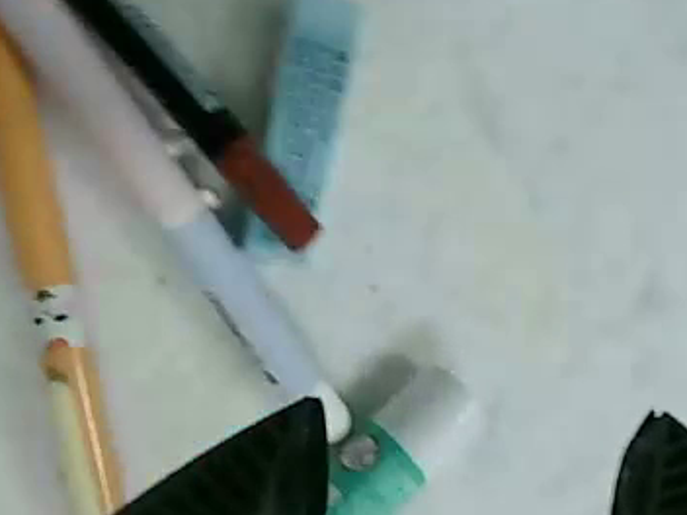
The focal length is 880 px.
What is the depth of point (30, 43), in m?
0.170
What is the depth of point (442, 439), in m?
0.206
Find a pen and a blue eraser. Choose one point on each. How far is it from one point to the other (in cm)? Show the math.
Pen: pixel (4, 90), depth ≈ 17.2 cm
Blue eraser: pixel (321, 36), depth ≈ 18.8 cm
Offset in the image plane ≈ 6.3 cm
Depth offset = 18.8 - 17.2 = 1.6 cm
Distance = √(offset in the image plane² + depth offset²) = √(6.3² + 1.6²) = 6.5 cm
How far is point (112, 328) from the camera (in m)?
0.189
